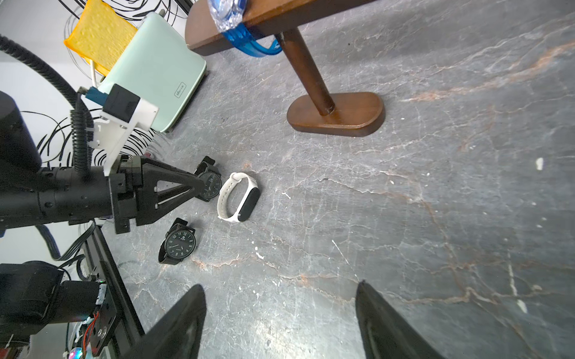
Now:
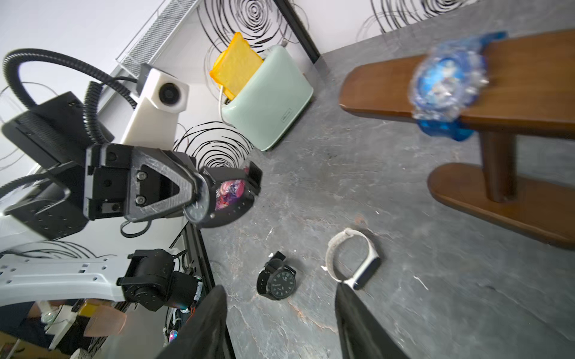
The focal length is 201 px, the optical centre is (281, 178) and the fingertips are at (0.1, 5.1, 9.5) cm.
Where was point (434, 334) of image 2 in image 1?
[294, 228]
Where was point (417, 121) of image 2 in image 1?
[225, 36]
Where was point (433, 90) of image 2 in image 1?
[221, 1]
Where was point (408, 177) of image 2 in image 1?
[279, 118]
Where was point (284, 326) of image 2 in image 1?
[188, 282]
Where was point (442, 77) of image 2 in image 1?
out of view
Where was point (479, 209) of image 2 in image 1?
[316, 124]
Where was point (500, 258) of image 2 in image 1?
[330, 156]
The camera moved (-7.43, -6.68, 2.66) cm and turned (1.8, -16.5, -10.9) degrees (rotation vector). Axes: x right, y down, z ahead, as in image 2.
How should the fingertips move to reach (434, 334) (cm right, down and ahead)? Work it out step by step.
Match in image 1: (294, 228)
Lens distortion: small
With the camera's turn undone = (294, 228) rotated by (-1.8, 16.5, 10.9) degrees = (344, 245)
Disparity in x = 344 - 434 = -90 px
Pixels from centre = 344 - 281 = 63 px
Depth = (focal length · move right - pixels from centre · move ahead) / disparity = (201 · (-7.43) - 63 · 2.66) / (-90) = (-1493.43 - 167.58) / (-90) = -1661.01 / (-90) = 18.5 cm
Right of the camera ≈ 14.2 cm
Down from the camera ≈ 13.4 cm
Offset = (right, down, depth) - fingertips = (14.2, 13.4, 18.5) - (0.1, 5.1, 9.5) = (14.1, 8.3, 9.0) cm
Would closing now pinch that exact spot? no
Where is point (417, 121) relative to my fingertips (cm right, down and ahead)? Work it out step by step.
Match in image 1: (225, 36)
Lens distortion: small
With the camera's turn undone = (225, 36) rotated by (-1.8, 16.5, 10.9) degrees = (310, 45)
Disparity in x = 310 - 417 = -107 px
Pixels from centre = 310 - 281 = 29 px
Depth = (focal length · move right - pixels from centre · move ahead) / disparity = (201 · (-7.43) - 29 · 2.66) / (-107) = (-1493.43 - 77.14) / (-107) = -1570.57 / (-107) = 14.7 cm
Right of the camera ≈ 10.0 cm
Down from the camera ≈ -3.9 cm
Offset = (right, down, depth) - fingertips = (10.0, -3.9, 14.7) - (0.1, 5.1, 9.5) = (9.9, -9.0, 5.2) cm
Would closing now pinch that exact spot? no
